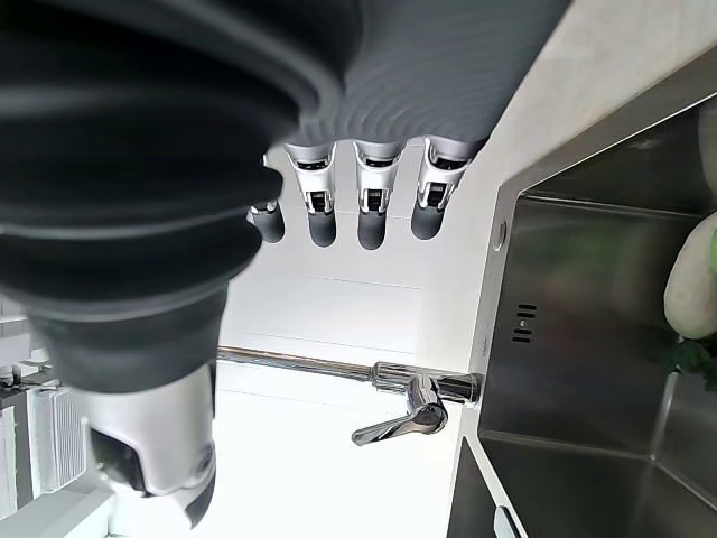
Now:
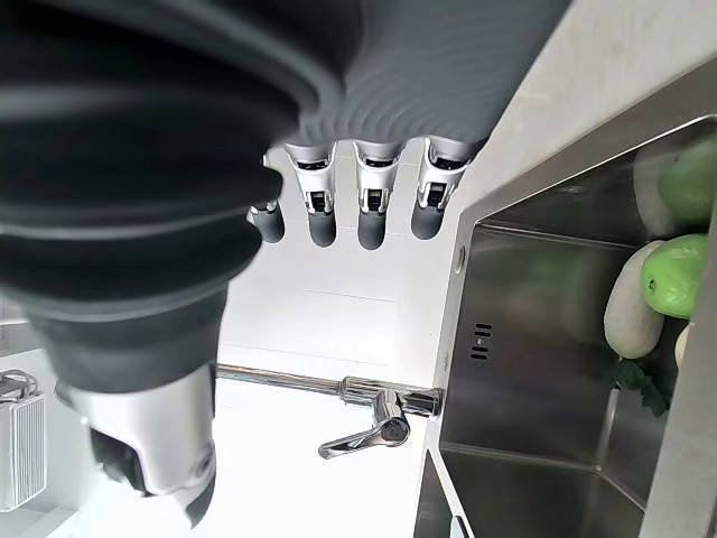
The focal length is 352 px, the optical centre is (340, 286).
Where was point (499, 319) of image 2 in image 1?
[543, 300]
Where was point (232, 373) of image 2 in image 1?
[259, 358]
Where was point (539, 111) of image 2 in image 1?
[594, 63]
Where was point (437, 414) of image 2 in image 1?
[475, 400]
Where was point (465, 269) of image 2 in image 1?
[507, 245]
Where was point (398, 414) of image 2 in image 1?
[434, 400]
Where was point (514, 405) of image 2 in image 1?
[560, 391]
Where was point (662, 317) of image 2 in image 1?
out of view
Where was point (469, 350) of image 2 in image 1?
[512, 332]
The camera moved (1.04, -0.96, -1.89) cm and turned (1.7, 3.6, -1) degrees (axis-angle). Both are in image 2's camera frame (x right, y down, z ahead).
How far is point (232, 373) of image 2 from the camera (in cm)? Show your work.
In image 1: (259, 358)
Lens distortion: small
Corrected for the turn = (259, 358) rotated by (-1.7, -3.6, 1) degrees = (233, 369)
Parallax in y = 369 - 373 = -4 px, too small to triangulate
Depth by eye: about 47.7 cm
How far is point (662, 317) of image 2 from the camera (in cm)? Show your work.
In image 1: out of view, so can't triangulate
Depth by eye: about 36.1 cm
